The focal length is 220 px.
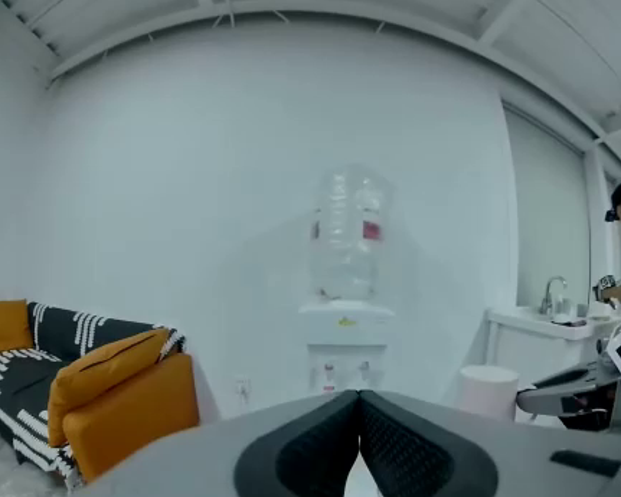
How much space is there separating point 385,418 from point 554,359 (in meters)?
1.11

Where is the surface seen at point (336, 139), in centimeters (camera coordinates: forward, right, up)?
(109.5, 11.7, 57.2)

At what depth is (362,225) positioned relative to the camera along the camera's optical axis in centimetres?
68.6

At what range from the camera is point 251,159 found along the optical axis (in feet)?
3.61

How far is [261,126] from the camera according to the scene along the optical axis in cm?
112.9

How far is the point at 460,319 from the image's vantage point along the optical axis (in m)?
0.92

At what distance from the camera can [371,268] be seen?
2.323 feet

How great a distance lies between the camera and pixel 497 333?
2.727ft

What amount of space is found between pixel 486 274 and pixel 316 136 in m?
1.19

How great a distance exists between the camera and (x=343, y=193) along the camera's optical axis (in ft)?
2.39

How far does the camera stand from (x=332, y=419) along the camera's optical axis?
7.5 centimetres

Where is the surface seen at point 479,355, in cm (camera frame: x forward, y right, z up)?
(88.4, 93.0, -58.1)

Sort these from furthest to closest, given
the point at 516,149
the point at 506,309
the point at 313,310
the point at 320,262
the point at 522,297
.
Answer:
the point at 516,149 > the point at 522,297 > the point at 506,309 > the point at 320,262 > the point at 313,310

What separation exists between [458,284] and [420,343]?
14.89 inches

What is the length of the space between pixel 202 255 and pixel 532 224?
213.4 centimetres

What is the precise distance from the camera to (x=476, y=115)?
110.3 centimetres

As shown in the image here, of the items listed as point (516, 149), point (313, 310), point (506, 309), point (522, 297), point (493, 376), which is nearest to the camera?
point (493, 376)

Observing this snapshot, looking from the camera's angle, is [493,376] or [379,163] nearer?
[493,376]

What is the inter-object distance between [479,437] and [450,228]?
1.18 meters

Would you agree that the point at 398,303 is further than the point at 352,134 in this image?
No

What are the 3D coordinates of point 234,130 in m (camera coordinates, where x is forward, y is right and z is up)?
(1.134, -0.421, 0.635)

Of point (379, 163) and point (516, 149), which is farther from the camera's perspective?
point (516, 149)

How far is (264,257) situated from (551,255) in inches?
80.73
